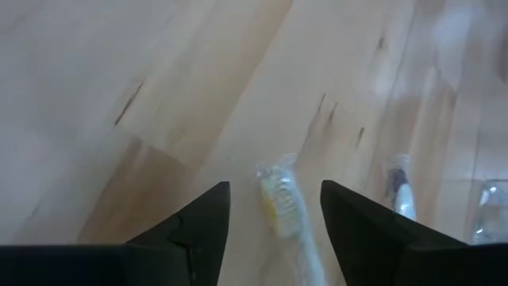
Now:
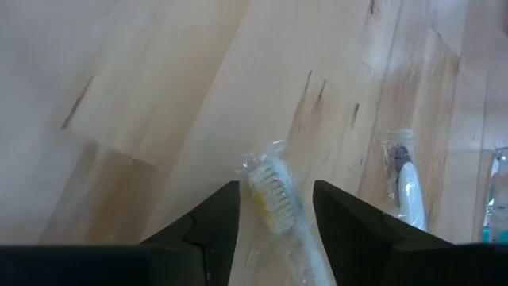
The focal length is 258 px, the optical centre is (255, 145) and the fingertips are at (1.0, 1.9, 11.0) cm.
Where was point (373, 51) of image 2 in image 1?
[379, 82]
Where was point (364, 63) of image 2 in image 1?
[371, 92]
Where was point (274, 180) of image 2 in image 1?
[283, 188]
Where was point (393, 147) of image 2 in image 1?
[392, 169]
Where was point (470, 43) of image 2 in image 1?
[466, 81]
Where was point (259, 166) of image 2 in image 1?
[271, 175]
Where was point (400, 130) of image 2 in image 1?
[399, 155]
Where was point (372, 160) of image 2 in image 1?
[371, 182]
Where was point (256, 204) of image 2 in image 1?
[266, 209]
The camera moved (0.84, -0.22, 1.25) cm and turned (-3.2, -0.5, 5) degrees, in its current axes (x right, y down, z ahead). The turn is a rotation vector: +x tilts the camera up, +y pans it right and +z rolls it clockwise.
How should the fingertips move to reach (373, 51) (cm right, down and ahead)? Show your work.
Same point in image 1: (379, 82)
Lens distortion: small
Without the rotation = (379, 82) rotated by (3.2, 0.5, -5) degrees = (377, 55)
Parallax in x = 377 - 373 = 4 px, too small to triangulate
Estimated depth: about 13.8 cm
Right of the camera = (x - centre x) * depth / focal length = (373 - 255) * 13.8 / 258 = 6.3 cm
Down from the camera = (y - centre y) * depth / focal length = (51 - 145) * 13.8 / 258 = -5.0 cm
From the fingertips = (right, down, depth) - fingertips = (6.3, -5.0, 13.8) - (1.0, 1.9, 11.0) = (5.3, -6.9, 2.8) cm
Between the fingers? no
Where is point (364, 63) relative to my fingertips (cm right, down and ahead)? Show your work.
Same point in image 1: (371, 92)
Lens distortion: small
Without the rotation = (371, 92) rotated by (3.2, 0.5, -5) degrees = (370, 66)
Parallax in x = 370 - 364 = 6 px, too small to triangulate
Estimated depth: about 13.4 cm
Right of the camera = (x - centre x) * depth / focal length = (364 - 255) * 13.4 / 258 = 5.7 cm
Down from the camera = (y - centre y) * depth / focal length = (63 - 145) * 13.4 / 258 = -4.3 cm
From the fingertips = (right, down, depth) - fingertips = (5.7, -4.3, 13.4) - (1.0, 1.9, 11.0) = (4.7, -6.2, 2.4) cm
Between the fingers? no
